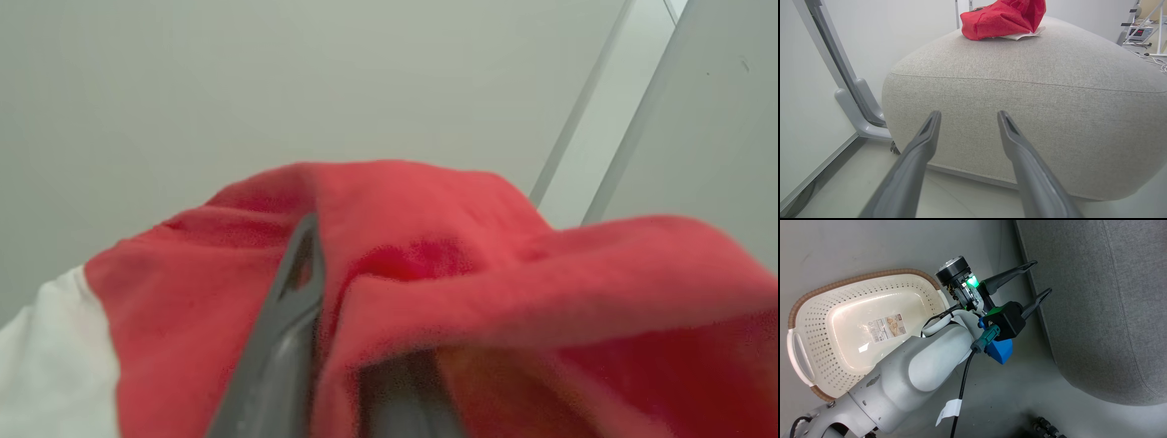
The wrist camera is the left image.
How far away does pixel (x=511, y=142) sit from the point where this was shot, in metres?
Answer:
1.028 metres
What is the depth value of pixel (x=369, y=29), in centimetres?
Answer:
66.8 centimetres
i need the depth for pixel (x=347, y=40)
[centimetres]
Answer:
64.8 centimetres
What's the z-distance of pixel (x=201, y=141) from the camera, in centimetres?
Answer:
56.5 centimetres
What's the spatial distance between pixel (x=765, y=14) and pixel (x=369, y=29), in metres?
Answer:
0.664 metres
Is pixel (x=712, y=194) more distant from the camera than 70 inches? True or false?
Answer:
false
